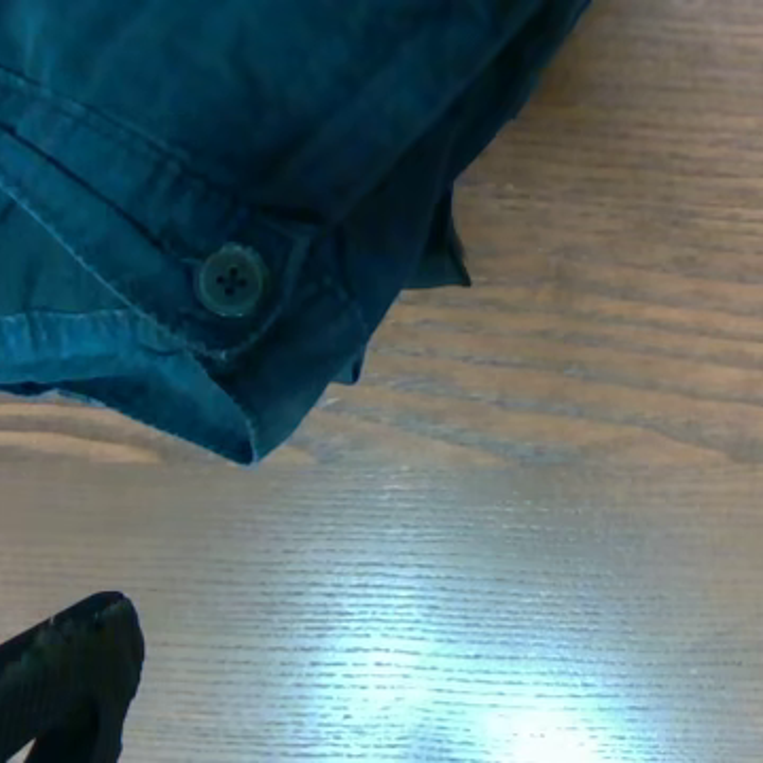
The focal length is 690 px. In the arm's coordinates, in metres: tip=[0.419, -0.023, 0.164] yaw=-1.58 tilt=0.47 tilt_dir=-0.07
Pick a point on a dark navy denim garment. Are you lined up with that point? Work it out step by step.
Dark navy denim garment: at (119, 189)
Going straight down, the gripper lands at: (451, 477)
Offset right in the picture ≈ -0.075 m
Offset up in the picture ≈ 0.076 m
Picture right, in the arm's axes = (cos(yaw), sin(yaw)) = (cos(-1.58), sin(-1.58)) = (-0.009, -1.000)
Picture up, in the arm's axes = (-sin(yaw), cos(yaw)) = (1.000, -0.009)
Move = offset right * picture right + offset up * picture up = -0.075 * (-0.009, -1.000) + 0.076 * (1.000, -0.009) = (0.077, 0.074) m
Goal = tip + move = (0.419, -0.023) + (0.077, 0.074) = (0.496, 0.051) m
Length of the move = sqrt(0.077^2 + 0.074^2) = 0.107 m
Lined up (within 0.02 m)? 0.107 >= 0.02, so no
